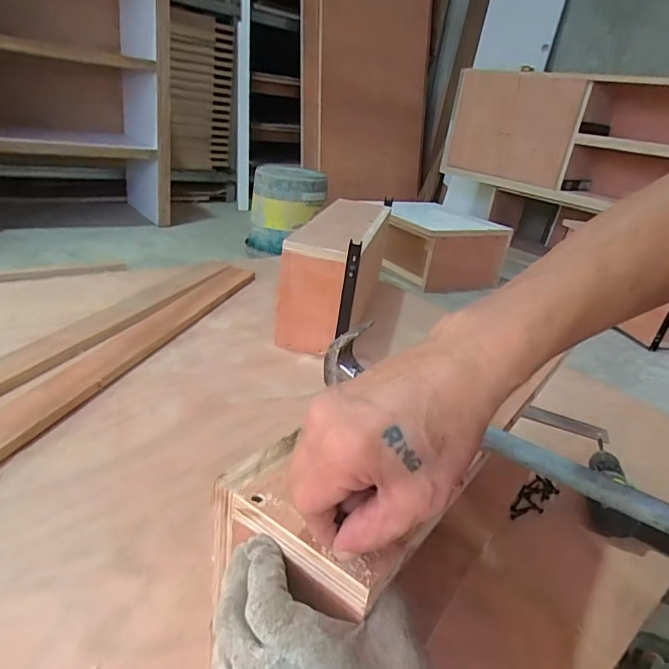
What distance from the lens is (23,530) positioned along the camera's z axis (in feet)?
1.76

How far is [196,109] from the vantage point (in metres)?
2.30

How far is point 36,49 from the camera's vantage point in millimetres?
1682

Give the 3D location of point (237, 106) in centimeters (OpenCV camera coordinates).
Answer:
(-48.6, -114.3, 245.5)

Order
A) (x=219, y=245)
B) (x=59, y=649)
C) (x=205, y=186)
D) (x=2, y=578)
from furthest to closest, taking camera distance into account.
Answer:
(x=205, y=186), (x=219, y=245), (x=2, y=578), (x=59, y=649)

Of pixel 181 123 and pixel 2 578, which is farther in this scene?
pixel 181 123

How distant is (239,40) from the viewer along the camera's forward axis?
234.1cm

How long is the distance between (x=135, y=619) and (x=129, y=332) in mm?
553

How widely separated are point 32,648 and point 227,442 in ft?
1.07

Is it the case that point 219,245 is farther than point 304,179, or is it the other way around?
point 219,245

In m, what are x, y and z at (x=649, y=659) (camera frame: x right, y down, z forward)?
(0.367, 0.379, 0.571)

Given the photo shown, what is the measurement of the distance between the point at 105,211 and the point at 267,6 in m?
1.23

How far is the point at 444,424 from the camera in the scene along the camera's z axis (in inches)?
8.94

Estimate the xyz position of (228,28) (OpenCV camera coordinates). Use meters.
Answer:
(-0.489, -1.413, 2.259)

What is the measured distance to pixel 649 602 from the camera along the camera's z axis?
1.838 ft

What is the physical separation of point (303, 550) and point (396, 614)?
6.0cm

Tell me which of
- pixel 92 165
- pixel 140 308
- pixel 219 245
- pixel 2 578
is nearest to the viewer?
pixel 2 578

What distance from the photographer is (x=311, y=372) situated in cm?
92.6

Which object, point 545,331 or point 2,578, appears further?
point 2,578

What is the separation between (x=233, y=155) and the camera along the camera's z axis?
2498mm

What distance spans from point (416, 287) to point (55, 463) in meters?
1.29

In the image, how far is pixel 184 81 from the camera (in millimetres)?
2167

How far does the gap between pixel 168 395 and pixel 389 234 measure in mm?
1371
